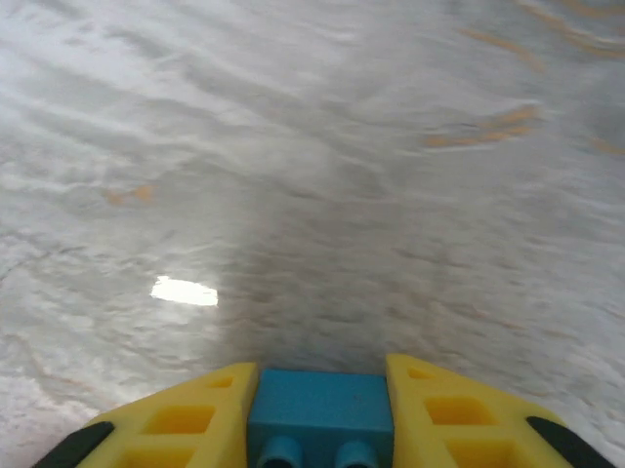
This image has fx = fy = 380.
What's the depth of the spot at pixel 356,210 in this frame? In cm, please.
8.6 centimeters

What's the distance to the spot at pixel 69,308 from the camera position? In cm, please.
9.9 centimeters

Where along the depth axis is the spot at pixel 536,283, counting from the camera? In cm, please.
8.7 centimeters

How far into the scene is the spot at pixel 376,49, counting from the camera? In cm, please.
7.8 centimeters

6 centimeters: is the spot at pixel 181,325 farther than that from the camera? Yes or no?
yes

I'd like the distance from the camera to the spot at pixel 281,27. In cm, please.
7.8 centimeters

